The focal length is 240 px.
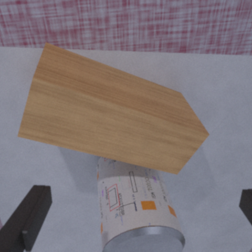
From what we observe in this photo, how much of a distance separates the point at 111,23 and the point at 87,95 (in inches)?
3.04

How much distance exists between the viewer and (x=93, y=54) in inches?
8.25

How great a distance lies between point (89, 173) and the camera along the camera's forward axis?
0.299 metres

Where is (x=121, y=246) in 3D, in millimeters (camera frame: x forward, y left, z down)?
(196, 3, 98)

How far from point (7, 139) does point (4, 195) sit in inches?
3.71

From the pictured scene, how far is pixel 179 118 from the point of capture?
19.3 cm

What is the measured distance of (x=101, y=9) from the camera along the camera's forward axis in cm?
18.9

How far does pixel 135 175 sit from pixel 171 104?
0.253 ft

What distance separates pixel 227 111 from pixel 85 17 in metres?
0.180

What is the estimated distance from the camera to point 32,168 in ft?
0.915

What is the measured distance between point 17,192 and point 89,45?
209 mm

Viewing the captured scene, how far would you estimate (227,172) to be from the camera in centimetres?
33.5

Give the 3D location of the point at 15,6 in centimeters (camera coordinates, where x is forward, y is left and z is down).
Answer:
(17.9, 8.4, -9.0)

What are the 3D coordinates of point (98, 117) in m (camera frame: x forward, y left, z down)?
(0.168, 0.020, -0.006)

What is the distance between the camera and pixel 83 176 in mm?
300

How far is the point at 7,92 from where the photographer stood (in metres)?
0.218

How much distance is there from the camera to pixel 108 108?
0.165 meters
